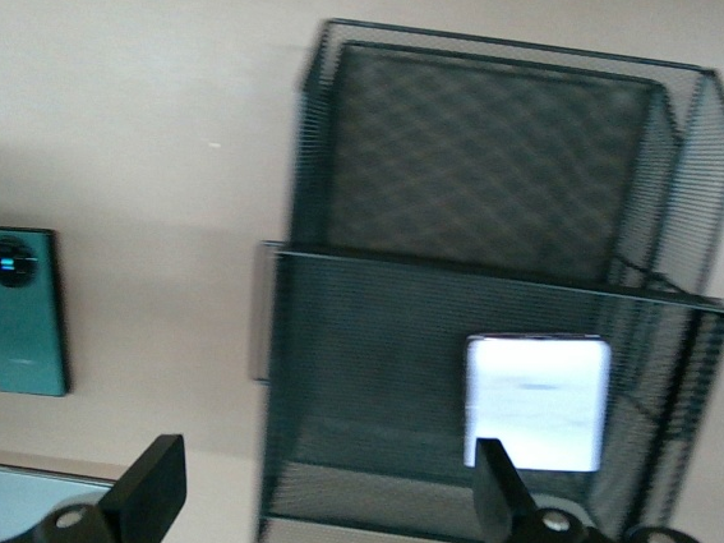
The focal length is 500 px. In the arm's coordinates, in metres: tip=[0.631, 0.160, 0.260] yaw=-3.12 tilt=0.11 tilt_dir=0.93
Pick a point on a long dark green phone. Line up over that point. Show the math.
Long dark green phone: pixel (15, 258)
Where the gripper would land: (372, 278)
Offset right in the picture ~ -0.311 m
Offset up in the picture ~ 0.019 m
Picture right, in the arm's axes = (cos(yaw), sin(yaw)) = (cos(-3.12), sin(-3.12)) = (-1.000, -0.022)
Picture up, in the arm's axes = (-sin(yaw), cos(yaw)) = (0.022, -1.000)
Move = offset right * picture right + offset up * picture up = -0.311 * (-1.000, -0.022) + 0.019 * (0.022, -1.000) = (0.311, -0.012) m
New position = tip + move = (0.631, 0.160) + (0.311, -0.012) = (0.942, 0.148) m
Length of the move = sqrt(0.311**2 + (-0.012)**2) = 0.311 m
Lined up already (within 0.02 m)? 0.311 >= 0.02, so no
